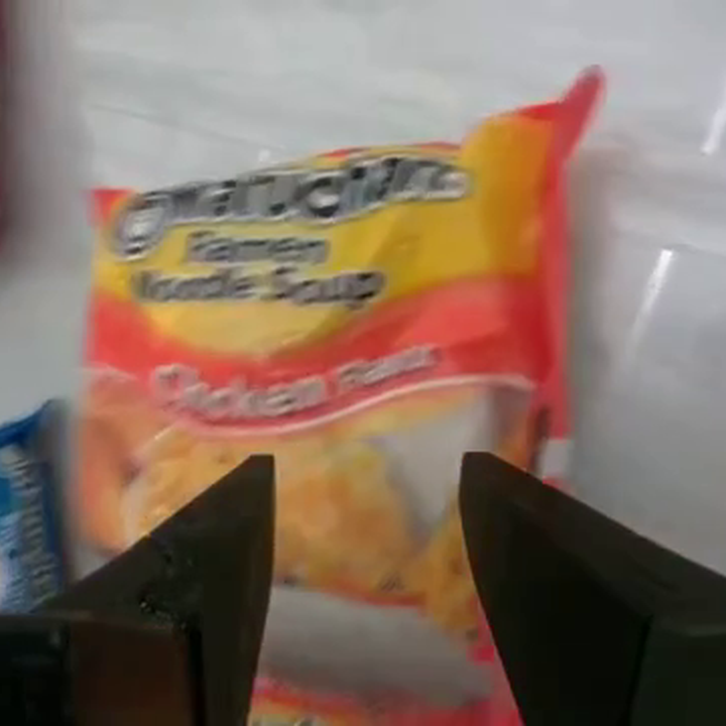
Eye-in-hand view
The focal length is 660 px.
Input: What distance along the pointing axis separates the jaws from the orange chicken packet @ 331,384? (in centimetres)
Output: 4.2 cm in the pointing direction.
